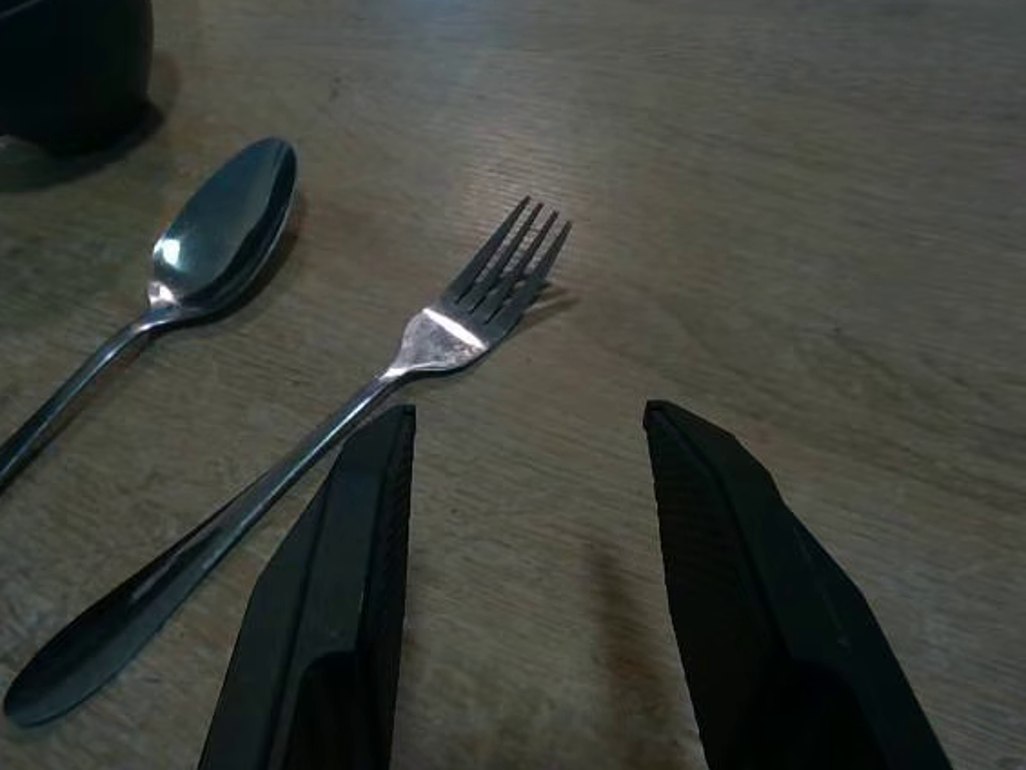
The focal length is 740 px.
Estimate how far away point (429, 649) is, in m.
0.153
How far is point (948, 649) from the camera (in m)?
0.137
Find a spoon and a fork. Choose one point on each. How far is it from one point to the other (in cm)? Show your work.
Spoon: at (224, 233), depth ≈ 21.9 cm
Fork: at (478, 309), depth ≈ 20.2 cm
Offset in the image plane ≈ 7.9 cm
Depth offset = 21.9 - 20.2 = 1.7 cm
Total distance = √(offset in the image plane² + depth offset²) = √(7.9² + 1.7²) = 8.1 cm
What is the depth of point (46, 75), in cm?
23.0
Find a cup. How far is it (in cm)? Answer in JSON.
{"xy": [15, 15], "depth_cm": 20.9}
